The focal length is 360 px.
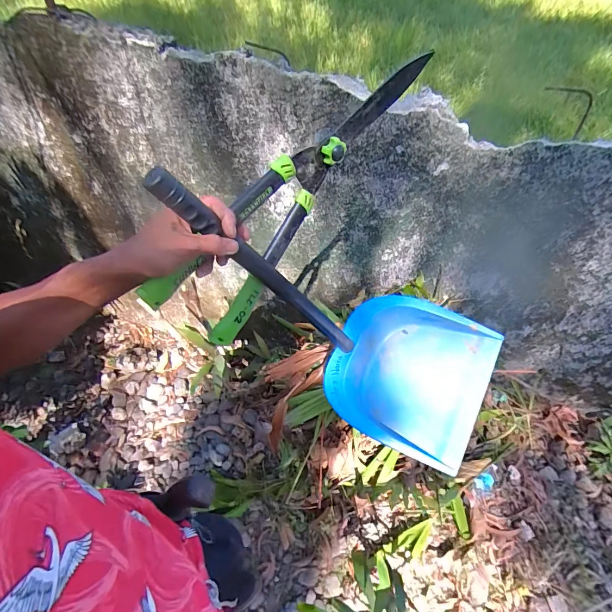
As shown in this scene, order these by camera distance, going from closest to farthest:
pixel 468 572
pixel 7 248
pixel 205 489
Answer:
pixel 205 489 < pixel 468 572 < pixel 7 248

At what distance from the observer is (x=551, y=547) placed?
3.778 ft

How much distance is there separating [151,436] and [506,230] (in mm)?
1491

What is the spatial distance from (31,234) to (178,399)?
932 mm

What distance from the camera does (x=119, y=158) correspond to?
1149 millimetres

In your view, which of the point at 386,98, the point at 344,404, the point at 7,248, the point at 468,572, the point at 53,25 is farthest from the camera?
the point at 7,248

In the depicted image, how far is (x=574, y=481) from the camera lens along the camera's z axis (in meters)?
1.296

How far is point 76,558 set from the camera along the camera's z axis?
0.252 meters

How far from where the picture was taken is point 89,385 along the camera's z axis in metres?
1.595

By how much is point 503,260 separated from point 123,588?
4.019 feet

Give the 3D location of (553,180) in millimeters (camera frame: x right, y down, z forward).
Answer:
(660, -335, 954)

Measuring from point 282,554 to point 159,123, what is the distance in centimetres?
139.1

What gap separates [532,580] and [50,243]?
84.05 inches

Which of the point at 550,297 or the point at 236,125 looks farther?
the point at 550,297

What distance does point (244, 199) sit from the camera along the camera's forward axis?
1.537 ft

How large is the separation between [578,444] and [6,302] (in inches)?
70.09

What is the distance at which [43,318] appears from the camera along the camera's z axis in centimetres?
41.1

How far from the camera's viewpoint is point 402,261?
4.078 ft

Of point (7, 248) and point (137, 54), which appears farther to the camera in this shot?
point (7, 248)

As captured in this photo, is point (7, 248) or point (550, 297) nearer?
point (550, 297)

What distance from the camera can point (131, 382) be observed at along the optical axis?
1.601 meters

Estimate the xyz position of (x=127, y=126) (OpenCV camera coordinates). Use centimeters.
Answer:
(-52.9, -53.2, 106.4)

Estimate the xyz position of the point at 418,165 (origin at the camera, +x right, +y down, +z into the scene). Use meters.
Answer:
(0.316, -0.395, 1.008)
